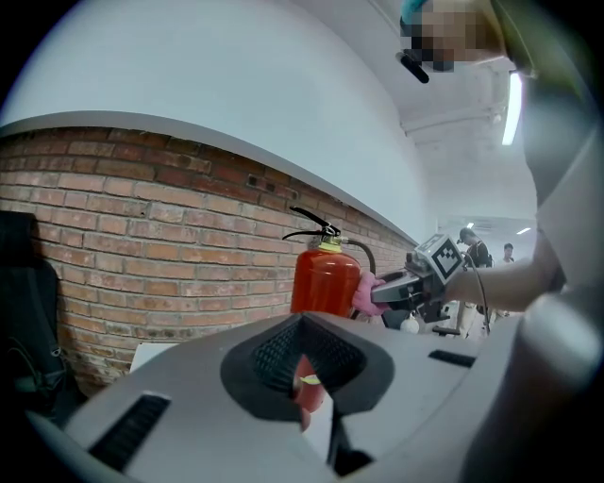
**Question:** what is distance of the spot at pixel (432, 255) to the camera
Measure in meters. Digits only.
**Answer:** 0.188

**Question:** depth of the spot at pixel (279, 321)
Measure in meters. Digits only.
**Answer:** 0.095

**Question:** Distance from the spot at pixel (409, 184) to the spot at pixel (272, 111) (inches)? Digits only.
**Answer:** 61.7

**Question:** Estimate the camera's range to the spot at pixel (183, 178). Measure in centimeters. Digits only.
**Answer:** 35.7

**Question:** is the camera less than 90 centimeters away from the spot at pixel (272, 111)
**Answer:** yes

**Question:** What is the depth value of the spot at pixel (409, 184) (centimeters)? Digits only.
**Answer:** 127.1

